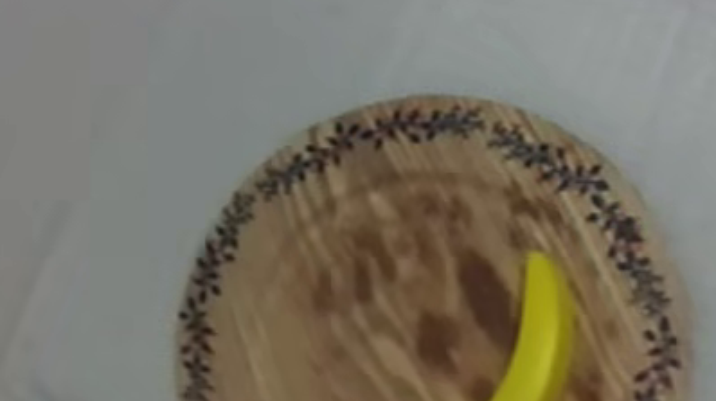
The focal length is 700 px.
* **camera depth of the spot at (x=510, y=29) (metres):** 0.481
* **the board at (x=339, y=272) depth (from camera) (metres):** 0.459
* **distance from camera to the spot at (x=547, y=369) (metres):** 0.381
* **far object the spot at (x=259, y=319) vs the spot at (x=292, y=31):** spot at (x=292, y=31)
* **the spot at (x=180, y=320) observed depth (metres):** 0.480
